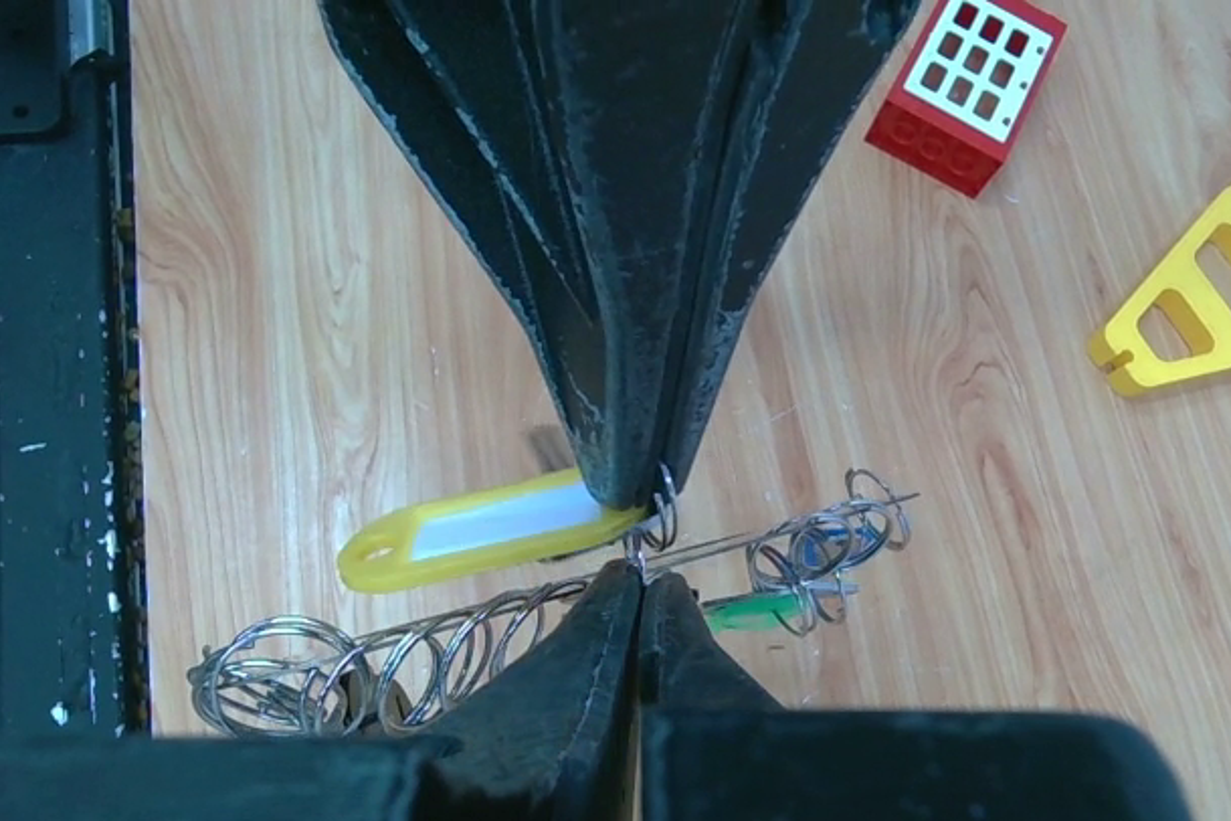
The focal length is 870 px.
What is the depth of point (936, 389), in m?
0.404
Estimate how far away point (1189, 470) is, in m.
0.412
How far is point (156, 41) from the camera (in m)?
0.393
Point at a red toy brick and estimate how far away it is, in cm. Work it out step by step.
Pixel: (963, 92)
Endpoints: (911, 55), (1025, 112)
Size in the image = √((1025 − 911)² + (112 − 55)²) = 127 px
Physical size ≈ 6.1 cm
Distance from the camera = focal length × physical size ÷ size in the image = 870 × 6.1 ÷ 127 = 41.8 cm
